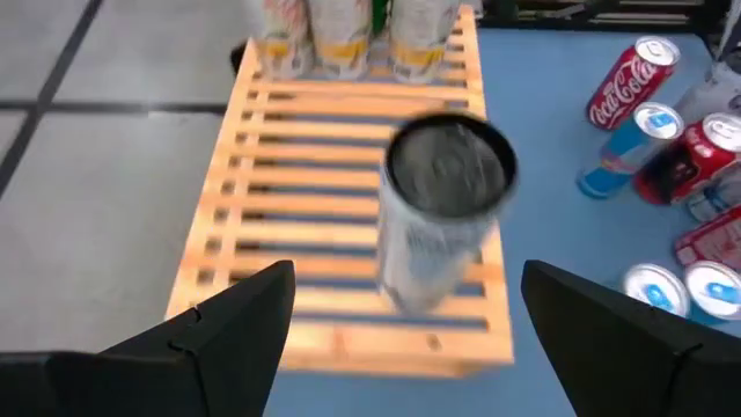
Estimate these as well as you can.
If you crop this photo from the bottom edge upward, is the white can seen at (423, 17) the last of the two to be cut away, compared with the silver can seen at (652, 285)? yes
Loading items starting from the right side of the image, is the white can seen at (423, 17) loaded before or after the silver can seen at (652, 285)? after
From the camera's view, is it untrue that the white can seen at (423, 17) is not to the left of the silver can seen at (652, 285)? yes
